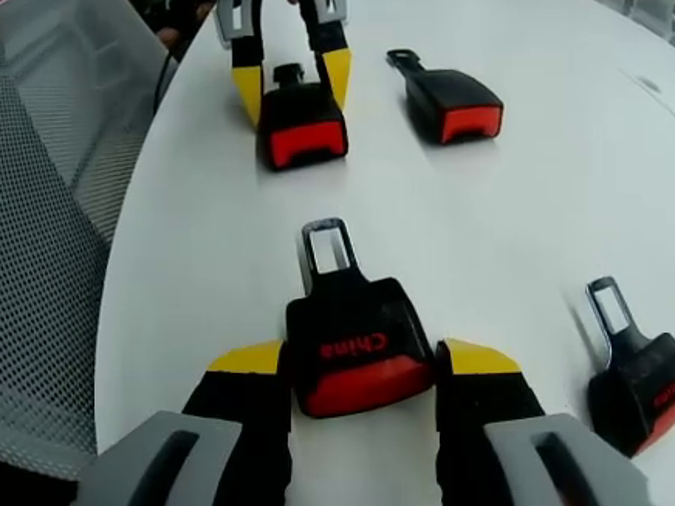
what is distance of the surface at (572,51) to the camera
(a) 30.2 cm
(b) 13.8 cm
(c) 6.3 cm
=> (a)
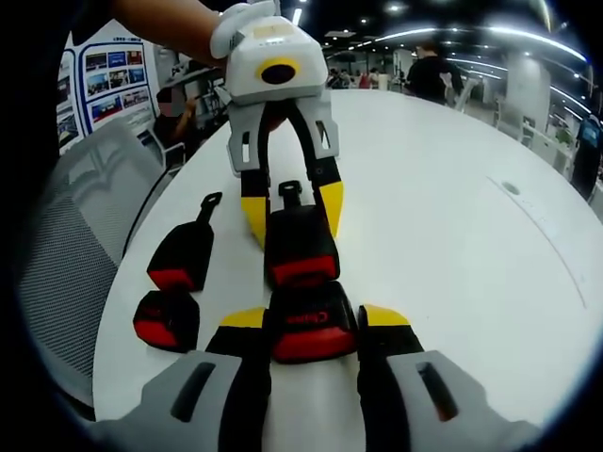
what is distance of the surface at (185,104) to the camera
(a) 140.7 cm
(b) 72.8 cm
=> (a)
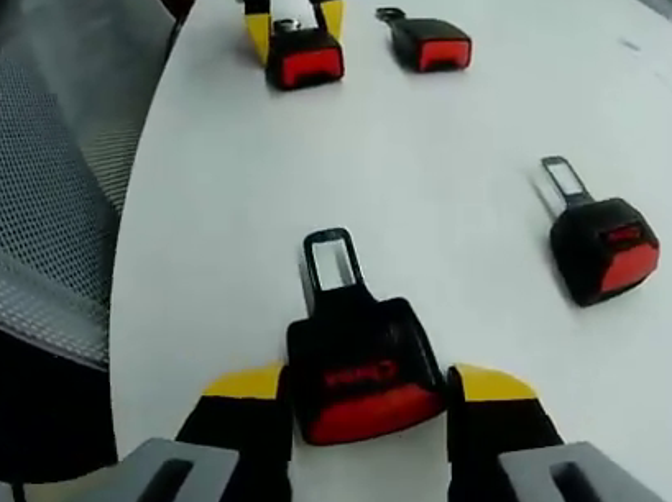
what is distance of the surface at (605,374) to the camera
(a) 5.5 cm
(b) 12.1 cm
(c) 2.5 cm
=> (b)
